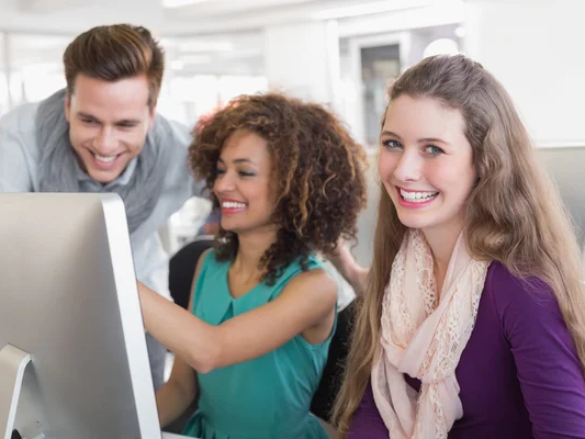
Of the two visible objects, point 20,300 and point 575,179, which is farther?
point 575,179

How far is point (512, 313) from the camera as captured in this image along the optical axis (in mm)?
1107

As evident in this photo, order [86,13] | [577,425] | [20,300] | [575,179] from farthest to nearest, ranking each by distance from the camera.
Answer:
1. [86,13]
2. [575,179]
3. [577,425]
4. [20,300]

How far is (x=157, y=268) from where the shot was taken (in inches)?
83.3

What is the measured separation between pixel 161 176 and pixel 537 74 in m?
6.14

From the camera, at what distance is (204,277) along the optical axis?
1741 millimetres

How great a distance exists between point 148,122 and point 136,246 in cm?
37

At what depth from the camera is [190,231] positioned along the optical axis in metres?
7.85

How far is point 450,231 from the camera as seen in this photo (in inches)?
49.4

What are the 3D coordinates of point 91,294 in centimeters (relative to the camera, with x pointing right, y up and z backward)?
(-20, -7, -75)

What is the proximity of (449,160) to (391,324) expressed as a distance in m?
0.30

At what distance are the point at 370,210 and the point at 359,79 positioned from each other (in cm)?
733

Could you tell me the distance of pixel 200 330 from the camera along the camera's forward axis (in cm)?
134

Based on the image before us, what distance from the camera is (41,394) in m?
0.90

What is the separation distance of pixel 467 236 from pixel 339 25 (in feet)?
26.9

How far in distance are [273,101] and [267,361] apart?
1.85ft

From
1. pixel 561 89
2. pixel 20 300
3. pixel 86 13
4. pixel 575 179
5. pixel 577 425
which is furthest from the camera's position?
pixel 86 13

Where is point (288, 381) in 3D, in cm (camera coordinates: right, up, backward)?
(-1, -33, -157)

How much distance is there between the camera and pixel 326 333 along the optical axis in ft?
5.22

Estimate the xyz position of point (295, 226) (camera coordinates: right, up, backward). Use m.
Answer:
(0.01, -0.02, -1.60)

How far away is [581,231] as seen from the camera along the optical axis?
1.51 metres

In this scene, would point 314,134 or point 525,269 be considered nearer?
point 525,269

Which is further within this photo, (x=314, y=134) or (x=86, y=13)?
(x=86, y=13)
